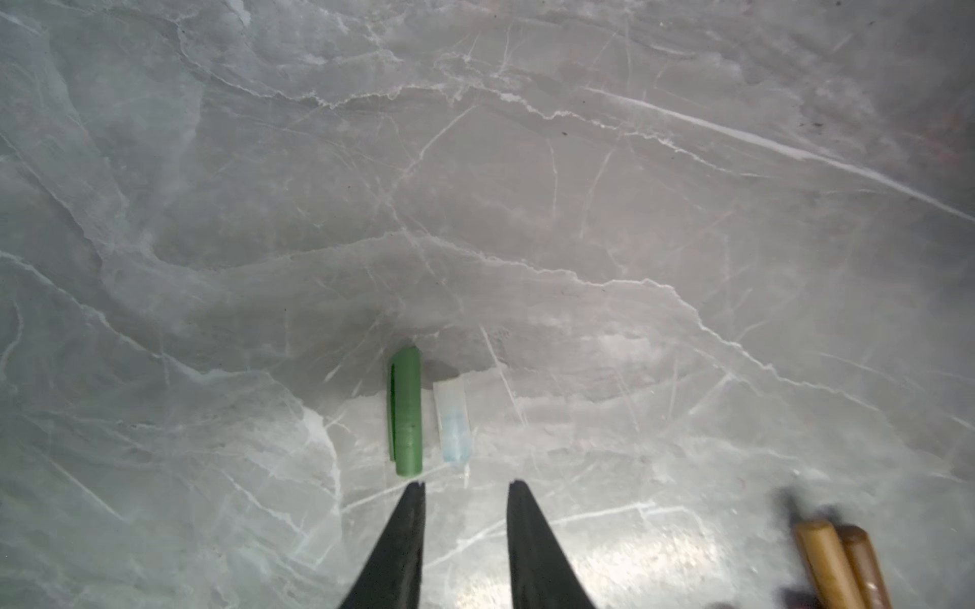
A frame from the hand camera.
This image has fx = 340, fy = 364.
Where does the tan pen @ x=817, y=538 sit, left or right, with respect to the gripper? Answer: Confirmed: right.
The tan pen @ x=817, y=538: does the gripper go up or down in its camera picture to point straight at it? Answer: Direction: down.
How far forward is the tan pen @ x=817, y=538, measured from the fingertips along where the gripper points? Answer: Roughly 3.0 cm ahead of the tips.
